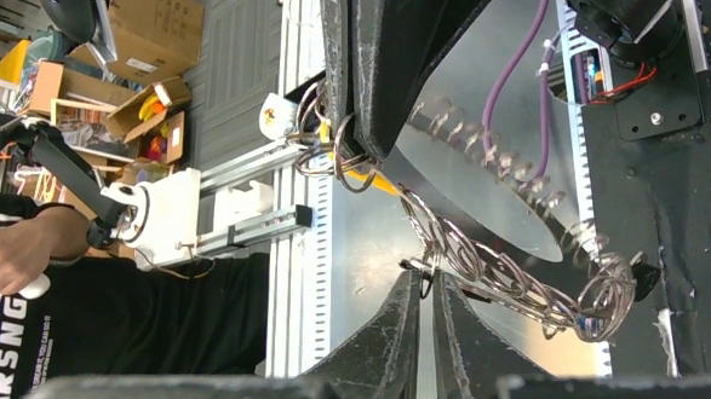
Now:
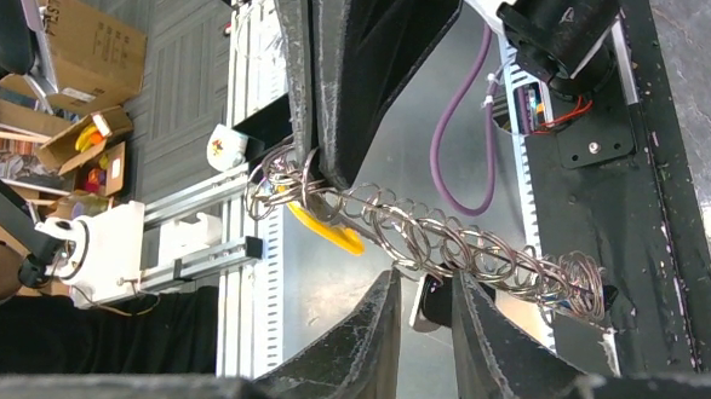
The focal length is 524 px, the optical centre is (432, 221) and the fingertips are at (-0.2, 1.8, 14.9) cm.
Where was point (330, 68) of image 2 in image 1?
[368, 28]
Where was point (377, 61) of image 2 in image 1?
[420, 21]
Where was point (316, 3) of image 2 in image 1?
out of view
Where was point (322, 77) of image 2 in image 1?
[360, 38]
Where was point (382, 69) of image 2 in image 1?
[425, 31]
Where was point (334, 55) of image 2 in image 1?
[373, 13]
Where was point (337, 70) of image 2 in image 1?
[375, 31]
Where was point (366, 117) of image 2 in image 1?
[406, 82]
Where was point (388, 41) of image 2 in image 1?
[433, 0]
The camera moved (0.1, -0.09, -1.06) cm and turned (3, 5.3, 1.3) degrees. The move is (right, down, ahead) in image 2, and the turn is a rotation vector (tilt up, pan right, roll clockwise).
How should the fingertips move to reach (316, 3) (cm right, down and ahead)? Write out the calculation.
Same point in image 1: out of view, so can't triangulate
Depth ≈ 13.3 cm
Right of the camera = (x - centre x) * depth / focal length = (316 - 432) * 13.3 / 524 = -2.9 cm
Down from the camera = (y - centre y) * depth / focal length = (3 - 221) * 13.3 / 524 = -5.5 cm
Offset = (right, down, depth) - fingertips = (-2.9, -5.5, 13.3) - (-0.2, 1.8, 14.9) = (-2.7, -7.3, -1.6) cm
Would closing now pinch that exact spot? no
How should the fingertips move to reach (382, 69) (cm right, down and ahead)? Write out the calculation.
Same point in image 1: (425, 31)
Lens distortion: small
Without the rotation = (425, 31) rotated by (-3, -5.3, -1.3) degrees = (373, 61)
Shift in x = 373 - 382 = -9 px, too small to triangulate
Depth ≈ 15.7 cm
Right of the camera = (x - centre x) * depth / focal length = (382 - 432) * 15.7 / 524 = -1.5 cm
Down from the camera = (y - centre y) * depth / focal length = (69 - 221) * 15.7 / 524 = -4.6 cm
Offset = (right, down, depth) - fingertips = (-1.5, -4.6, 15.7) - (-0.2, 1.8, 14.9) = (-1.3, -6.4, 0.8) cm
Would closing now pinch that exact spot? no
